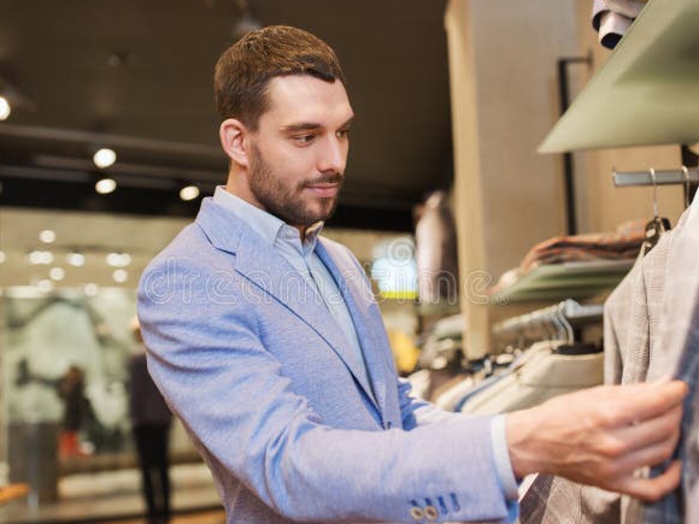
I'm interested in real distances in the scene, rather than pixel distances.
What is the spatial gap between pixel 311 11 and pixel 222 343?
449cm

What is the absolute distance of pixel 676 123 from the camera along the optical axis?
6.06 feet

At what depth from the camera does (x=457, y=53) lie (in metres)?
4.66

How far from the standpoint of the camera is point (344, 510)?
3.38ft

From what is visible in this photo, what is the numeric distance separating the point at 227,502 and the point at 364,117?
6.71 meters

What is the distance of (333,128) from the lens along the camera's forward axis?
1.45 m

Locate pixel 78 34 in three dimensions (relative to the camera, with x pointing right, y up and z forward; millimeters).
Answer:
(-1736, 1461, 5713)

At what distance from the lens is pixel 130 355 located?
28.8ft

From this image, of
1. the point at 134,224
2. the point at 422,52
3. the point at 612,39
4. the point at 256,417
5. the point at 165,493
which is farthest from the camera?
the point at 134,224

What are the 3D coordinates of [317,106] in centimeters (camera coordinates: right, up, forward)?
(-5, 25, 144)

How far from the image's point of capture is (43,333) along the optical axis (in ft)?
29.9

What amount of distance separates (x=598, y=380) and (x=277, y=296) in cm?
104

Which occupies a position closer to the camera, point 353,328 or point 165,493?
point 353,328

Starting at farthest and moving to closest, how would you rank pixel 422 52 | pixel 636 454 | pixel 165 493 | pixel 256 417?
1. pixel 165 493
2. pixel 422 52
3. pixel 256 417
4. pixel 636 454

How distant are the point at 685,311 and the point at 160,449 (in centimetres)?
776

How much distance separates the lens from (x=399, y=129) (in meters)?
8.39

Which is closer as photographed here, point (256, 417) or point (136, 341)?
point (256, 417)

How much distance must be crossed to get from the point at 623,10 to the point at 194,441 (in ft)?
3.56

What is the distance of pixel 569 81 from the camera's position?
3790mm

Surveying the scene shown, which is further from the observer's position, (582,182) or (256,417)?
(582,182)

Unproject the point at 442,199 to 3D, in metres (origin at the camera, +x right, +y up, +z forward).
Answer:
(0.58, 0.39, 5.56)

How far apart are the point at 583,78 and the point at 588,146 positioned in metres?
1.78

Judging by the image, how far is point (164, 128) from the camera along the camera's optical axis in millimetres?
8111
